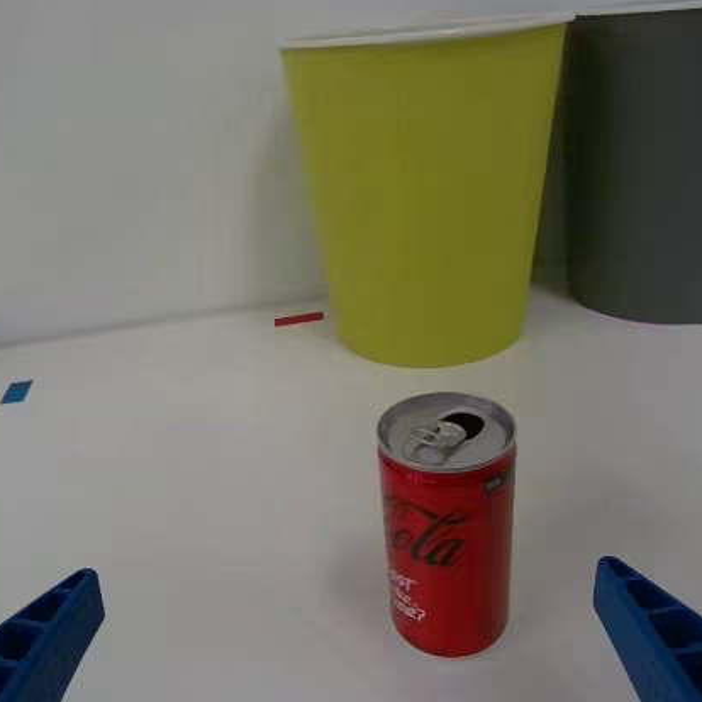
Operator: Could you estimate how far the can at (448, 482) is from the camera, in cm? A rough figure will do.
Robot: approx. 23 cm
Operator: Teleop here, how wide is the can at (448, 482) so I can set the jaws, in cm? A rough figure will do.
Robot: approx. 5 cm
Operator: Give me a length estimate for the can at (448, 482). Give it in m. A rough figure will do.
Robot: approx. 0.11 m
